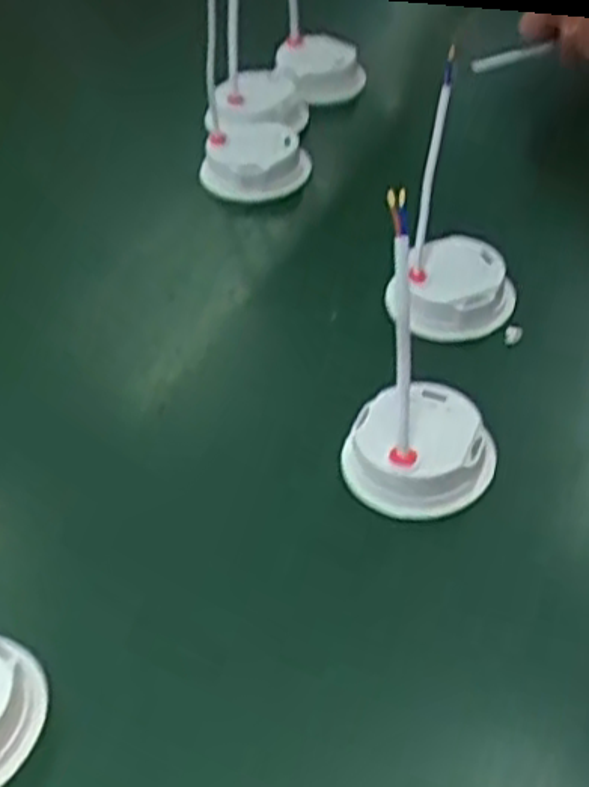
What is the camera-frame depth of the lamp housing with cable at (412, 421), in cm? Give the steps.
Edge pixels: (387, 192), (491, 484)
True span across the line of sight ≈ 13.9 cm
Span in the image = √((491 − 387)² + (484 − 192)²) = 310 px
Focal length ≈ 970 px
Depth = focal length × true span / span in the image = 970 × 13.9 / 310 = 43.5 cm
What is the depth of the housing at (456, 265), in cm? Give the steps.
Edge pixels: (452, 45), (450, 343)
True span across the line of sight ≈ 16.1 cm
Span in the image = √((452 − 450)² + (343 − 45)²) = 298 px
Depth = focal length × true span / span in the image = 970 × 16.1 / 298 = 52.4 cm
